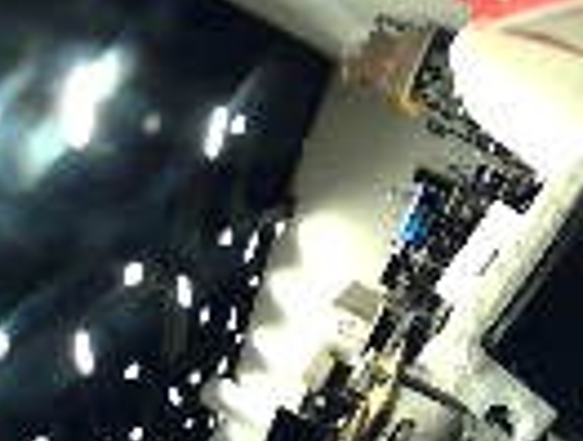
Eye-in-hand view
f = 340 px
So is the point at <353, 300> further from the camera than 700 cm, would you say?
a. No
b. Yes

a

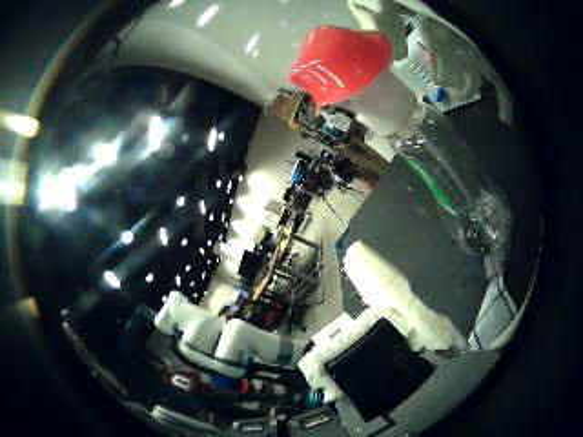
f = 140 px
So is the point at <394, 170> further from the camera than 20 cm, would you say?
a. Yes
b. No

a

